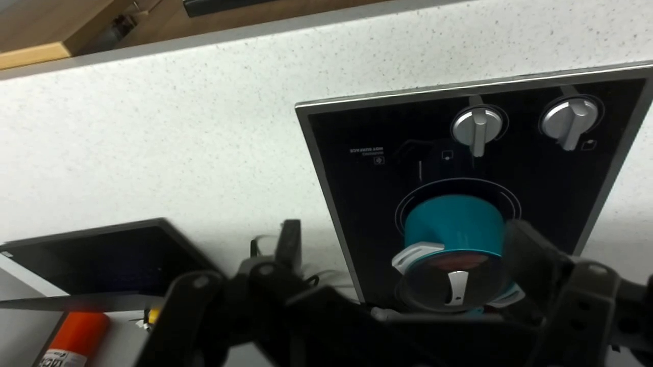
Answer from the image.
Please report the distance between the lens and the point at (66, 204). I need it in mm. A rough figure will do.
about 530 mm
Given 200 mm, is the point at (500, 191) nearer the camera than that? Write 1 for yes and 0 for no.
0
depth from camera for the point at (213, 37)
I need it in mm. A rough figure will do.
about 328 mm
The point at (172, 157) — depth, in mm? A rough figure will do.
about 437 mm
Distance of the point at (40, 188) from the lens, in mm? A rough figure will do.
about 507 mm
